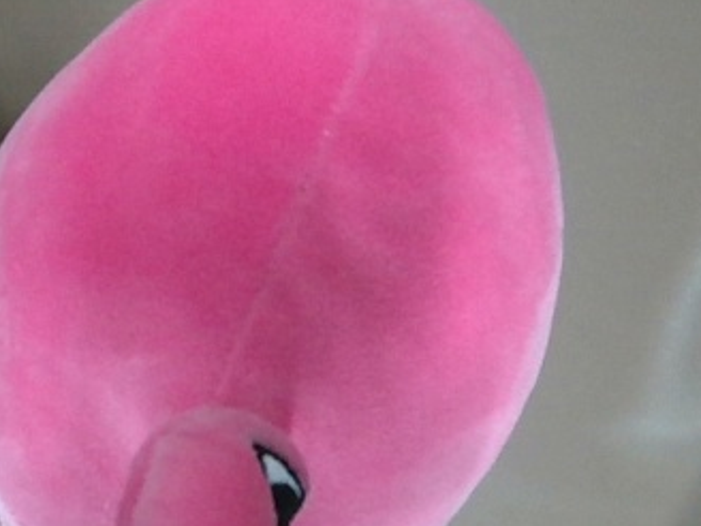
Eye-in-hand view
Of the two, point <43, 475> and point <676, 80>, which one is farther back?
[A] point <676, 80>
[B] point <43, 475>
-> [A]
Please tell me whether point <657, 308> or point <223, 116> is farther from the camera.
[A] point <223, 116>
[B] point <657, 308>
-> [B]
What's the distance from my viewpoint to point <454, 41>?
[A] 0.19 metres
[B] 0.29 metres
-> [A]
Find the distance between point <176, 112> and the camera.
[A] 0.16 metres
[B] 0.11 metres
-> [A]
Estimate the camera's range to point <454, 39>.
[A] 0.38 metres
[B] 0.19 metres
[C] 0.75 metres
[D] 0.09 metres
-> [B]
Say how far point <676, 80> is from point <176, 112>.
[A] 0.40 metres
[B] 0.25 metres
-> [A]
